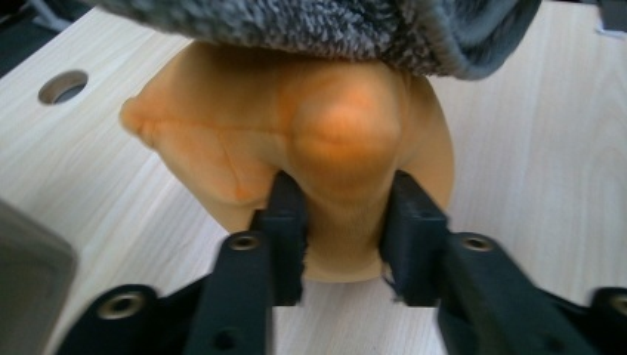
the spot at (401, 187) camera depth:
0.091 metres
the spot at (590, 160) camera depth:
0.209 metres
the spot at (167, 321) camera depth:
0.065 metres
the spot at (336, 265) camera depth:
0.106 metres
the spot at (306, 166) camera depth:
0.081 metres
the spot at (470, 71) camera depth:
0.093 metres
lens-to-spot at (28, 261) distance:
0.201 metres
est. distance the spot at (470, 71) to the spot at (590, 160):
0.180 metres
